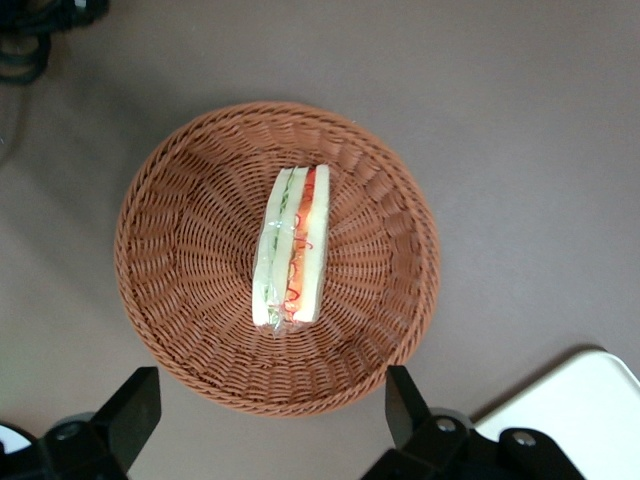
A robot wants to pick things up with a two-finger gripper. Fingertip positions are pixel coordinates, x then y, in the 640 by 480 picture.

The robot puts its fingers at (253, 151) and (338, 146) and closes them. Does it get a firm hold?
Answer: No

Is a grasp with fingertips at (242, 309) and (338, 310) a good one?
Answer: Yes

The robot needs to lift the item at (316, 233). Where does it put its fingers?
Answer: [[239, 271], [333, 300]]

